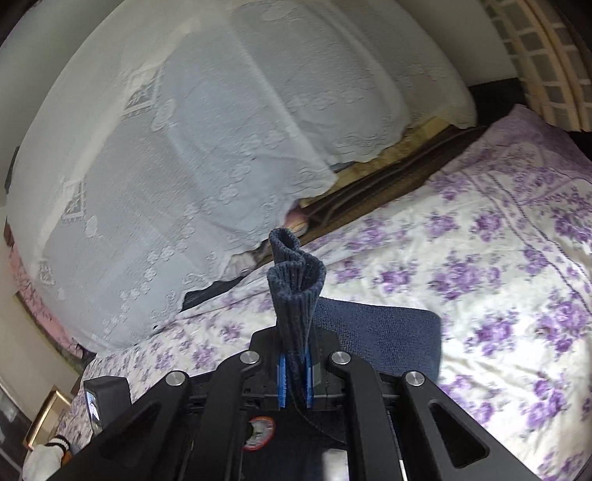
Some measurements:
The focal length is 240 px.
Find the depth of point <375, 283>. [cm] Use a full sentence. -> Point <375, 283> appears at a camera distance of 29.9cm.
between point <135, 342> and point <309, 247> which is further from camera
Use a full sentence. -> Checking point <135, 342> against point <309, 247>, the farther from the camera turns out to be point <135, 342>.
In the actual world, point <492, 271> is how far from point <431, 144> (cm)? Use a full sentence. -> Going straight from point <492, 271> to point <431, 144> covers 37.2cm.
what's the real distance point <309, 247> to point <488, 342>
[cm] Use a full sentence. -> The actual distance between point <309, 247> and point <488, 342> is close to 37.5cm.
What's the depth to point <488, 342> (cm)? Use a full sentence. -> Seen from the camera, point <488, 342> lies at a depth of 14.6cm.
